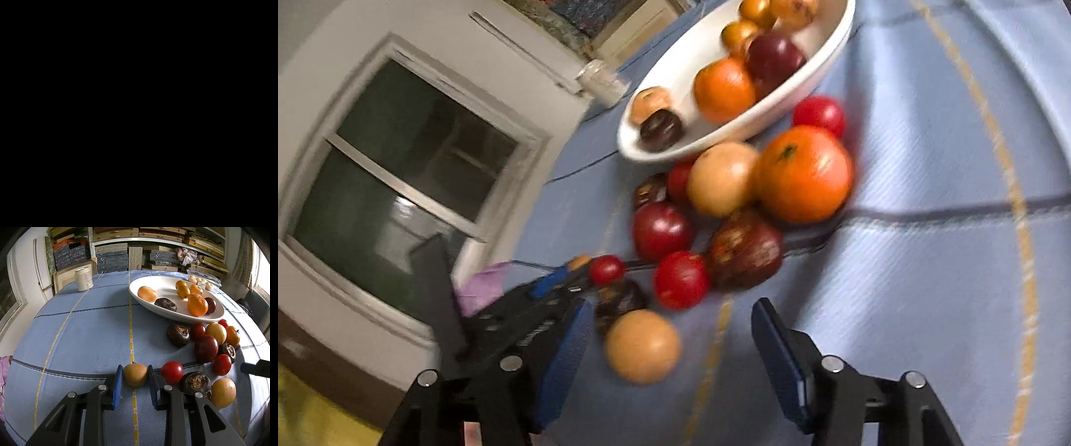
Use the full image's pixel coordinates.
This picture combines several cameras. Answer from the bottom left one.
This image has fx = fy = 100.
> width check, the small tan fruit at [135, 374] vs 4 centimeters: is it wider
no
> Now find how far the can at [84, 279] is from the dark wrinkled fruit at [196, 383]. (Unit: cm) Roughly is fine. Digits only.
42
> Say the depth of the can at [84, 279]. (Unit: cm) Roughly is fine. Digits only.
29
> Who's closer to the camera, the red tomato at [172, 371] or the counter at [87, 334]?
red tomato
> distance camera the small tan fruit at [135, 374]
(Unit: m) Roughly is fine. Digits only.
0.11
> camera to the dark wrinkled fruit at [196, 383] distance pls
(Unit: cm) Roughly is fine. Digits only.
10
